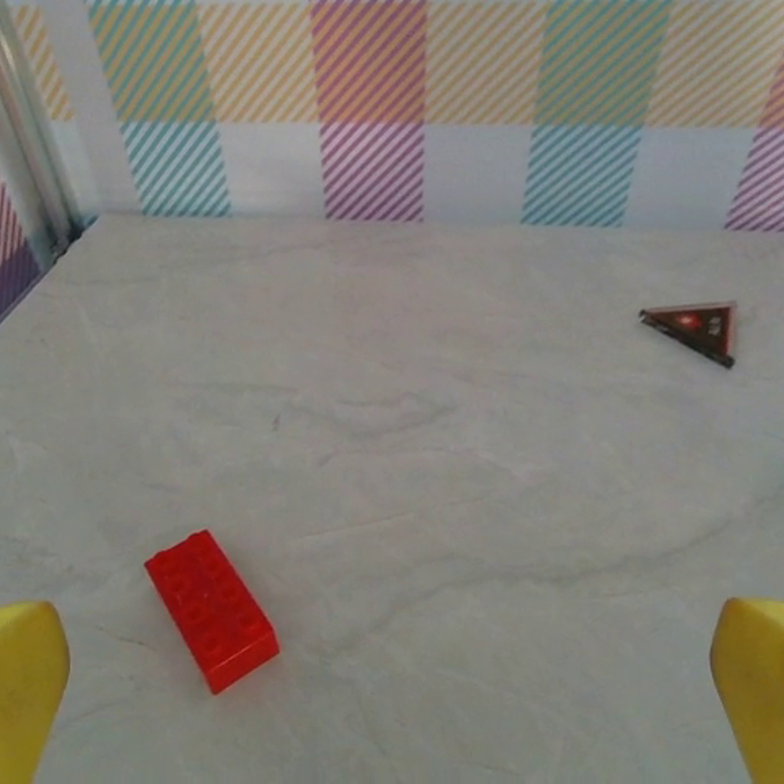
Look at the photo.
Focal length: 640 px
On a mirror-reversed display of this view, which side of the dark red triangle at x=693, y=325 would the red brick at x=213, y=610 show up on, right or left? right
Leaving out the nearer of the red brick at x=213, y=610 and the dark red triangle at x=693, y=325 to the camera, is the red brick at x=213, y=610 the one left? no
A list of the two items meant to run from right to left was accidentally written left to right. Which item heads that mistaken list, the red brick at x=213, y=610 or the dark red triangle at x=693, y=325? the red brick
Were both items moved onto the same ray from the camera without changing their distances, which would be the occluder, the red brick at x=213, y=610 or the dark red triangle at x=693, y=325? the red brick
